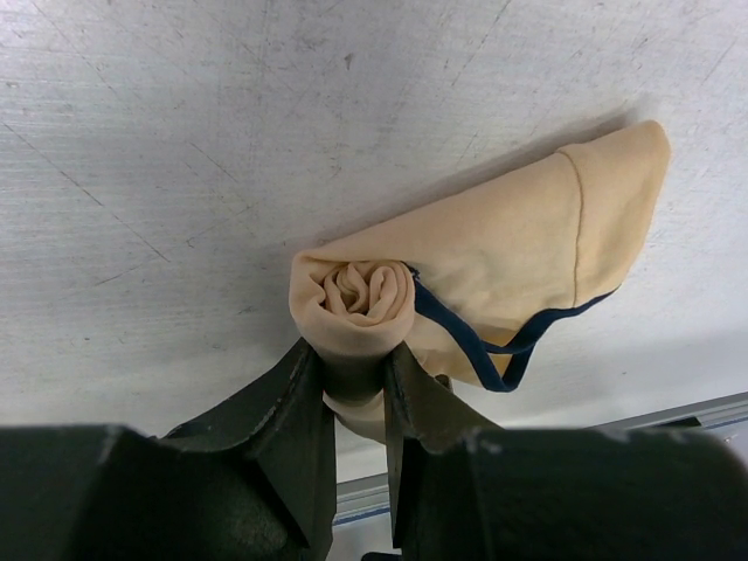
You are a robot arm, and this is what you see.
The approach depth from the fingertips to the underwear at (x=514, y=250) is about 2 cm.
The left-right offset of the underwear at (x=514, y=250) with respect to the end effector is 5 cm to the right.
The camera sees the roll at (x=357, y=298) at a depth of 13 cm.
